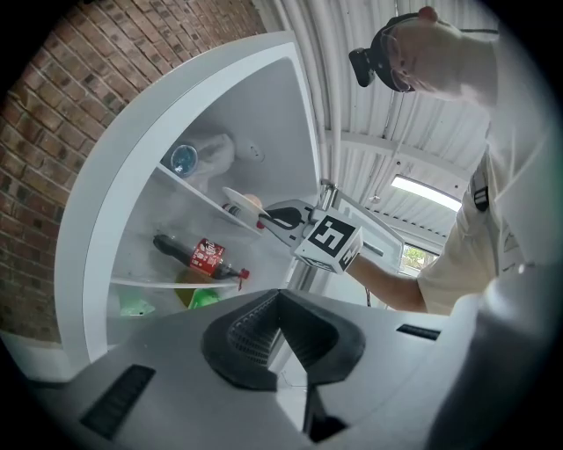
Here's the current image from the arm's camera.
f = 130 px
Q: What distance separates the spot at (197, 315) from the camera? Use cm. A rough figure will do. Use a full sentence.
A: From the look of it, the spot at (197, 315) is 6 cm from the camera.
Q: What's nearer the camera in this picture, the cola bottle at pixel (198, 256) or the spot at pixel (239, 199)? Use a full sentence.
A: Measured from the camera, the closer of the cola bottle at pixel (198, 256) and the spot at pixel (239, 199) is the spot at pixel (239, 199).
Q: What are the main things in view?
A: Fridge-like cabinet with shelves, dark bottle with red label, clear plastic item, green items, grippers, marker cube, person with headgear, brick surface, ceiling light
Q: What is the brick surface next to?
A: The brick surface is next to the white fridge-like cabinet.
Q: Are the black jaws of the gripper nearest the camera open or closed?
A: Closed or nearly closed
